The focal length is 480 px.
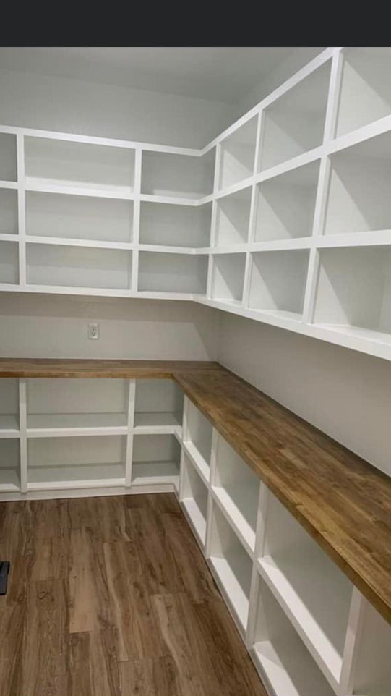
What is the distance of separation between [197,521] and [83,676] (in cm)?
110

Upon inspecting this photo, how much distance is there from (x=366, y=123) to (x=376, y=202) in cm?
24

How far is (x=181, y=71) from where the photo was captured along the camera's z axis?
268cm

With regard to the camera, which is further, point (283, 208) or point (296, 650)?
point (283, 208)

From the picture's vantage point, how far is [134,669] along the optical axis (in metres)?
1.70

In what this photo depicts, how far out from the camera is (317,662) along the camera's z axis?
1.29 meters

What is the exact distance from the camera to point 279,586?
1.56m

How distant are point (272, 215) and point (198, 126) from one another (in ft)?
4.21

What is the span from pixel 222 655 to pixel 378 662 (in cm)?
84

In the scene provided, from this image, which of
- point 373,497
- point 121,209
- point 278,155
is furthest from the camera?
point 121,209

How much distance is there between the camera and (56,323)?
122 inches

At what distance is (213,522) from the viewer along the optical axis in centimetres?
233

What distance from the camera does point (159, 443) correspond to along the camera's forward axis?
11.1 feet

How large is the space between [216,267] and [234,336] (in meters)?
0.51

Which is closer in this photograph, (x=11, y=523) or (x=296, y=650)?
(x=296, y=650)

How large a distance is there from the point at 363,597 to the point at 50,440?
8.07ft

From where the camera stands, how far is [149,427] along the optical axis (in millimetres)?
3074

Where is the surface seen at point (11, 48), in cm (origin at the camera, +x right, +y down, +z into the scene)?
(-96, -156, 256)

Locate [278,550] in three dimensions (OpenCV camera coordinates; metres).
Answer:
(0.31, 0.75, 1.73)

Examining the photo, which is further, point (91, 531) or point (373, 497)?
point (91, 531)

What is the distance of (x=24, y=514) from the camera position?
277 cm

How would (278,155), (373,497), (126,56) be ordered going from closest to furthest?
(373,497) → (278,155) → (126,56)

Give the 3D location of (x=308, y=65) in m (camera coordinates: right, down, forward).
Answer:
(0.39, -0.96, 1.68)
